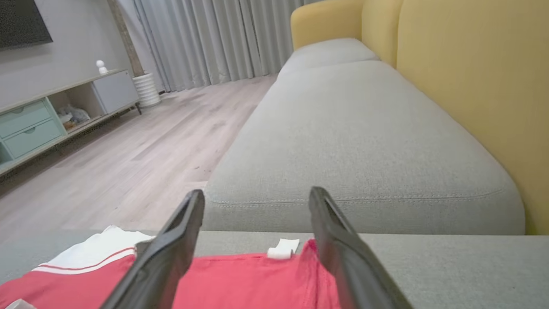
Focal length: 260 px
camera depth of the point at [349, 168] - 46.5 cm.
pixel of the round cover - No round cover visible.
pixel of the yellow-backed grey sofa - [363, 134]
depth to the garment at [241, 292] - 24.3 cm.
